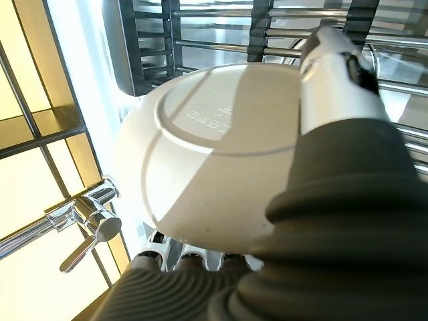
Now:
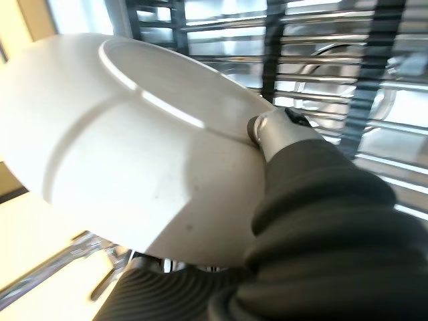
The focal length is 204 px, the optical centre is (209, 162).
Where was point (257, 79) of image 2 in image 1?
[242, 53]
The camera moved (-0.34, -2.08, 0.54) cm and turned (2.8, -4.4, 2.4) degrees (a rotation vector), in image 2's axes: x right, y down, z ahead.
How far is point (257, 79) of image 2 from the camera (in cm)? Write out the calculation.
Match in image 1: (242, 53)
Lens distortion: small
Without the rotation = (242, 53) rotated by (-2.8, 4.4, -2.4) degrees = (253, 62)
Disparity in y = 62 - 79 = -17 px
Pixels from centre = 62 - 162 = -100 px
Depth = (focal length * move down - pixels from centre * move ahead) / disparity = (204 * (-2.08) - (-100) * 0.54) / (-17) = (-424.32 - (-54)) / (-17) = -370.32 / (-17) = 21.8 cm
